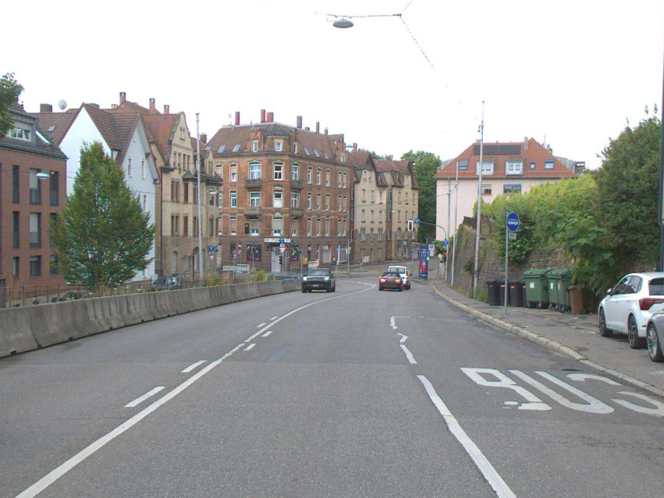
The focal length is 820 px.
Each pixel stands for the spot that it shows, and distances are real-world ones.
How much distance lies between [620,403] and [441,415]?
2.65 metres

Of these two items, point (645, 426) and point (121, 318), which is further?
point (121, 318)

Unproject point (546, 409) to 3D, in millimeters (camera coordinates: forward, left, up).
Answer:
(8872, -2340, -1668)

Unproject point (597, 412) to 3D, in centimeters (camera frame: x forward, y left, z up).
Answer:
(890, -290, -170)

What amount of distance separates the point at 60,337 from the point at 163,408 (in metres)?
9.67

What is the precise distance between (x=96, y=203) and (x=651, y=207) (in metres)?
23.9

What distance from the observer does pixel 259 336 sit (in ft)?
59.1

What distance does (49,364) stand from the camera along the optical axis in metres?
13.4

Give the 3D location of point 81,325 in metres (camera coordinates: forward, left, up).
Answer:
(19.20, 5.77, -1.70)

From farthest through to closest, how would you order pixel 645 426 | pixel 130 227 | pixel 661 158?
1. pixel 130 227
2. pixel 661 158
3. pixel 645 426

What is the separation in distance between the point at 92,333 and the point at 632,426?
46.5 feet

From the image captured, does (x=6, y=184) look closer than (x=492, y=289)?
No

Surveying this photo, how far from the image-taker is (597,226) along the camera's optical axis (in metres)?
23.0

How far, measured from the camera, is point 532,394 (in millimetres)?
10152

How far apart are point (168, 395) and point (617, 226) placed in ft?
56.2

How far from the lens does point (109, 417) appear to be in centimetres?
836

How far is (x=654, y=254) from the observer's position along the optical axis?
73.2 feet

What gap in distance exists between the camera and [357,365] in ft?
41.7

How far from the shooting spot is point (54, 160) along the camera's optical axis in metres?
58.0

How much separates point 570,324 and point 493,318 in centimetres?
466

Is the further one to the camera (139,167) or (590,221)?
(139,167)

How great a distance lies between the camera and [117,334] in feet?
64.9

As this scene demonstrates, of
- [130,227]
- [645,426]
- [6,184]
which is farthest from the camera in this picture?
[6,184]
